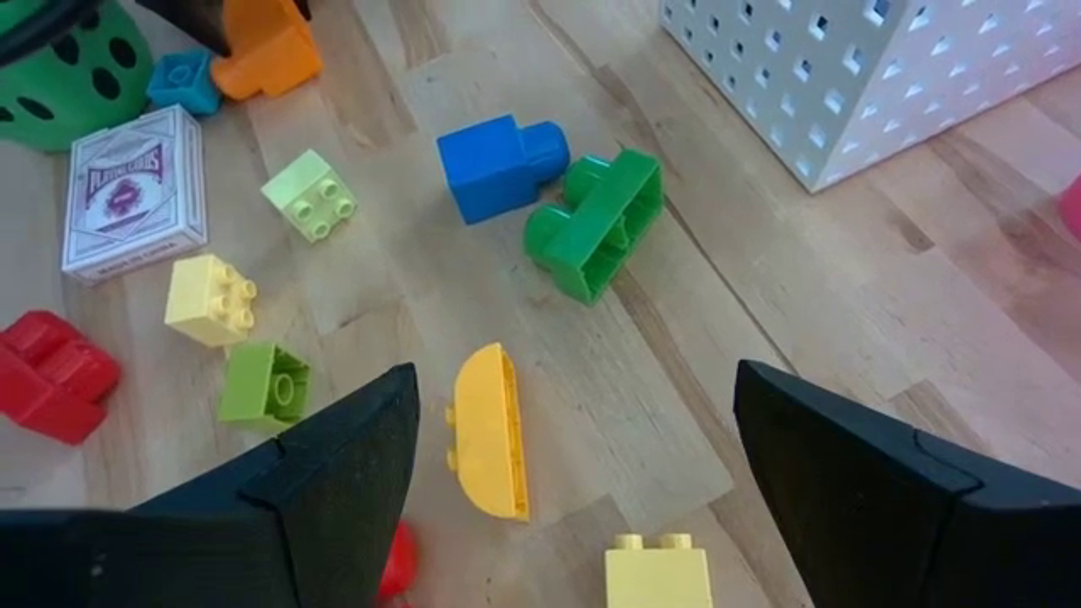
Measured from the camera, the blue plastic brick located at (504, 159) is 25 centimeters away.
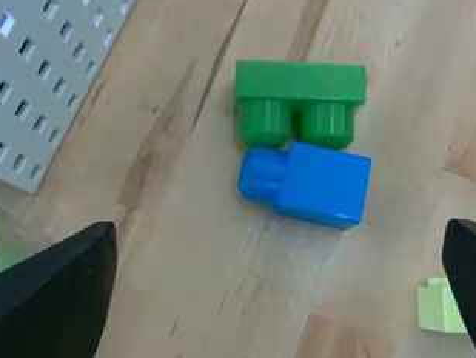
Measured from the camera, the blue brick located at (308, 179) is 23 centimeters away.
